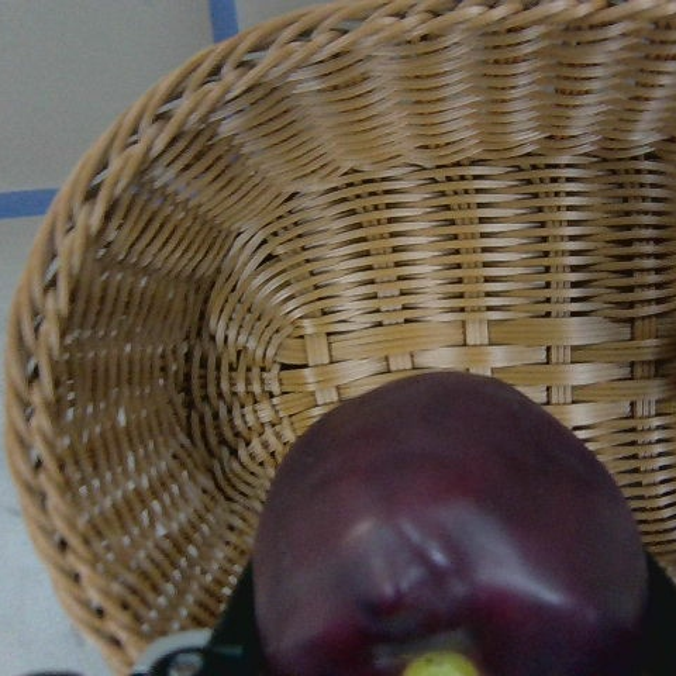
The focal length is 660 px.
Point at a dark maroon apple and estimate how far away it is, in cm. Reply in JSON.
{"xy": [442, 534], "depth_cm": 11.0}
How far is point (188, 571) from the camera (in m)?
0.237
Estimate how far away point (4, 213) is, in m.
0.251
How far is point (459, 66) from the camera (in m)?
0.210
